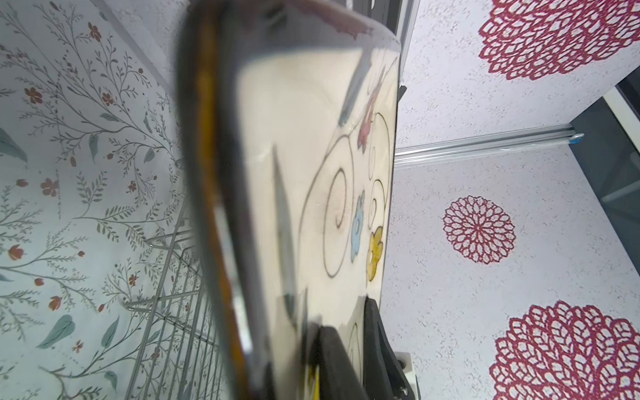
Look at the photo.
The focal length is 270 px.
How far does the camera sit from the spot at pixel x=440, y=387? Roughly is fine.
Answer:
roughly 25 inches
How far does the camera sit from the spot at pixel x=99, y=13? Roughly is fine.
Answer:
roughly 12 inches
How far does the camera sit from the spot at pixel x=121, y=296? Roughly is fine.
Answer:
roughly 12 inches
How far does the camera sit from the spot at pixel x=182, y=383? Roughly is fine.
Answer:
roughly 16 inches
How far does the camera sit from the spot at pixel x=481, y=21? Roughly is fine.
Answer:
roughly 18 inches
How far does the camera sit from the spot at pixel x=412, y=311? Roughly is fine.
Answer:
roughly 27 inches
